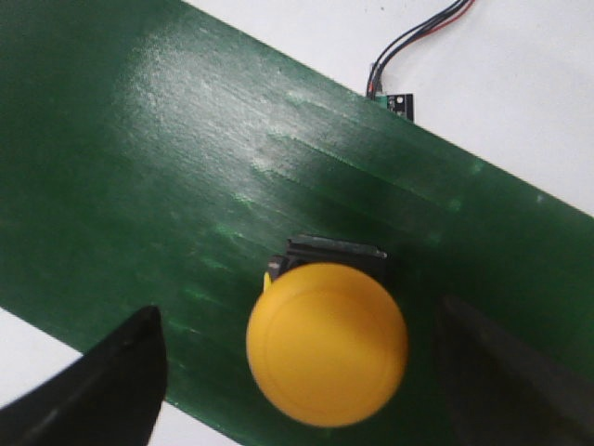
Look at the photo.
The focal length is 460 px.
- How far does the spot at x=427, y=307 sit from the spot at x=465, y=338? Answer in cm. Just the number.
= 8.5
- Looking at this photo, is the spot at x=59, y=19 farther from the camera than the spot at x=348, y=375? Answer yes or no.
= Yes.
- Tell me how far it is between the spot at x=147, y=428 and the spot at x=59, y=19. Answer in cm. Just the number.
= 16.2
- The spot at x=213, y=212 is how far from the spot at x=70, y=267? Answer in cm. Just the number.
= 6.5
